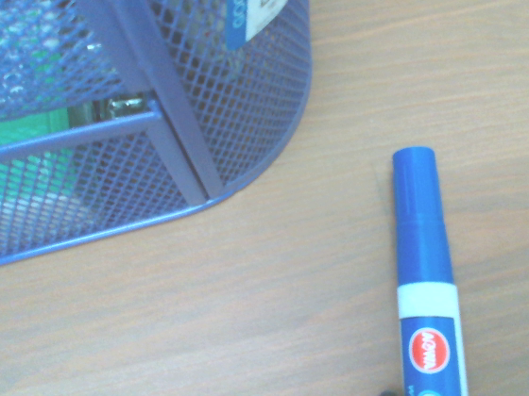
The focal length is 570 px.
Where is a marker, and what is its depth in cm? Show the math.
Pixel: (427, 291)
Opposite edges: (397, 275), (452, 270)
Size in the image = √((452 - 397)² + (275 - 270)²) = 55 px
True size ≈ 1.4 cm
Distance = focal length × true size / size in the image = 570 × 1.4 / 55 = 14.5 cm
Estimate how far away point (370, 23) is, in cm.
20.3
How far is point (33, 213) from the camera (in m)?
0.15
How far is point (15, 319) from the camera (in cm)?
16.6
